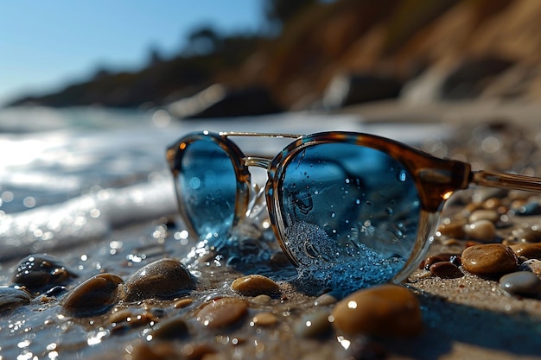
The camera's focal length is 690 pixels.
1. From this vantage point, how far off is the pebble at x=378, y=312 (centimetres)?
19.9 centimetres
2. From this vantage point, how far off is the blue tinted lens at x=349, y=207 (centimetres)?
24.6 centimetres
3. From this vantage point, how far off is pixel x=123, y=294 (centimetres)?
25.1 centimetres
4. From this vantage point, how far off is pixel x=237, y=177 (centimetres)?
30.1 centimetres
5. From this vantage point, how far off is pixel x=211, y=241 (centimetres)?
31.4 centimetres
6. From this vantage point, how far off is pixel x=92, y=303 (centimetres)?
24.5 centimetres
